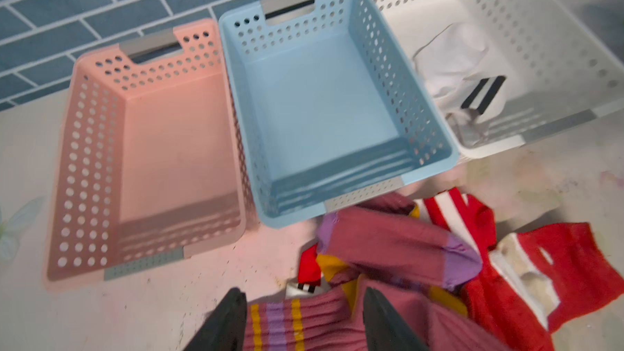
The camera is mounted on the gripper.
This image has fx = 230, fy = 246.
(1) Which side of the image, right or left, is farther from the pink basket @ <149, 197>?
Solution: right
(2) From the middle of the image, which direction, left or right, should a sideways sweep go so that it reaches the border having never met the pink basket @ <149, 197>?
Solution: right
